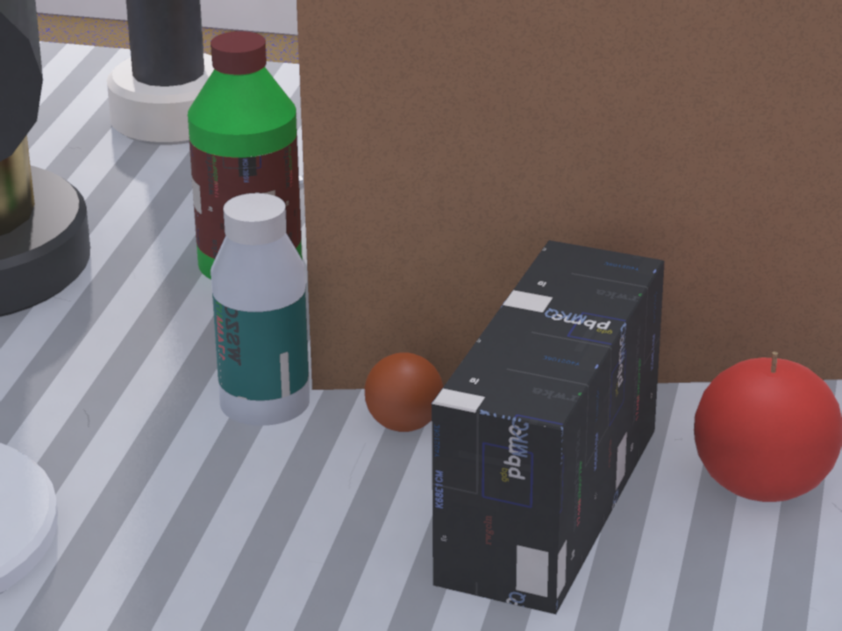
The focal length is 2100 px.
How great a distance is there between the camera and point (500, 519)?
3.008 ft

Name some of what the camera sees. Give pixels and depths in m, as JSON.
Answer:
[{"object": "bottle", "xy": [260, 315], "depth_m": 1.033}]

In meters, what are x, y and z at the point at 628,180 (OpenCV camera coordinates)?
(0.102, -0.067, 1.037)

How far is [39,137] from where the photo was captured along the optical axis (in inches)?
53.61

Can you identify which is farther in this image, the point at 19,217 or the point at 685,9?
the point at 19,217

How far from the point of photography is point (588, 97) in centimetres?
101.4

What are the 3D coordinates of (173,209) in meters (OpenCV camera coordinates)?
(-0.150, -0.064, 1.273)

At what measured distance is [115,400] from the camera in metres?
1.088

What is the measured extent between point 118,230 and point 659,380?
0.351 meters

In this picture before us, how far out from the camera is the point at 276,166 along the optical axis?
115.9 centimetres

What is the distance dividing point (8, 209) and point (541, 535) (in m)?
0.410

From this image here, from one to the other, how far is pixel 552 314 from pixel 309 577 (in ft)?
0.537

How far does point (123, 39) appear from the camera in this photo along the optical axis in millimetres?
3042

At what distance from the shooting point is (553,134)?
40.30 inches

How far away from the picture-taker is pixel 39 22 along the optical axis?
3.102 m

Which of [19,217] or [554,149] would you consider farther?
[19,217]

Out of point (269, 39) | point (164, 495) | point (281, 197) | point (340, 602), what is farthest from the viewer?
point (269, 39)

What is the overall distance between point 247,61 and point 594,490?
0.331 meters
